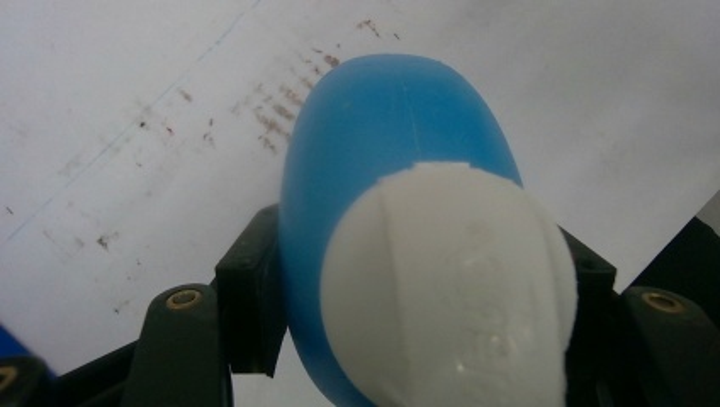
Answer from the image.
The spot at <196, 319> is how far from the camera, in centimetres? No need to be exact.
6
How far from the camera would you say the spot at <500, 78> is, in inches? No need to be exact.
9
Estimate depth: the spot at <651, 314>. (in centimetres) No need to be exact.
6
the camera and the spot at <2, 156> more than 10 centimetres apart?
yes
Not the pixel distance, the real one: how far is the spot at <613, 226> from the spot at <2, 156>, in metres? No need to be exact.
0.39
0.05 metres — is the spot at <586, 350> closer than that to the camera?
no
